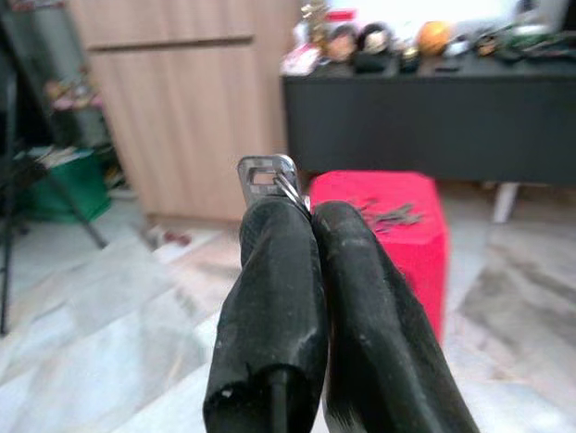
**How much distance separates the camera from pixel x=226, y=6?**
Approx. 95.8 cm.

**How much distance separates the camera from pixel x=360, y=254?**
Approx. 6.8 cm.

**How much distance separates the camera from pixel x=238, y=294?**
Approx. 6.2 cm.

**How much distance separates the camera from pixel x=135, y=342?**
Approx. 104.6 cm.

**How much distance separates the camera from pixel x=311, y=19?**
Approx. 134.2 cm.

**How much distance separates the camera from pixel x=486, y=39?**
Approx. 123.8 cm.

